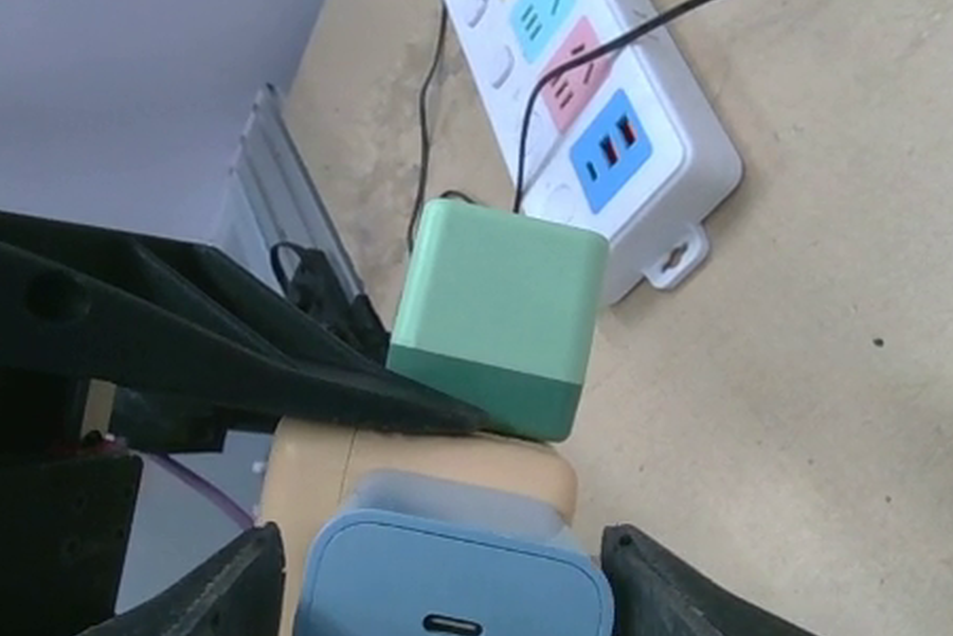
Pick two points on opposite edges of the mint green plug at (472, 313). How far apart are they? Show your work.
Actual size ≈ 3.9 cm
Opposite edges: (403, 297), (590, 342)
Size in the image = √((590 - 403)² + (342 - 297)²) = 192 px
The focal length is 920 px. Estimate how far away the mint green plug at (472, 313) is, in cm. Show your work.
Distance = focal length × actual size / size in the image = 920 × 3.9 / 192 = 18.7 cm
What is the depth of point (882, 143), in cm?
27.2
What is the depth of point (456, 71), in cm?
48.4
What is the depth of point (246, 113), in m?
0.728
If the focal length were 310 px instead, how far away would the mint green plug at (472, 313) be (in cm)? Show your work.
Distance = focal length × actual size / size in the image = 310 × 3.9 / 192 = 6.3 cm
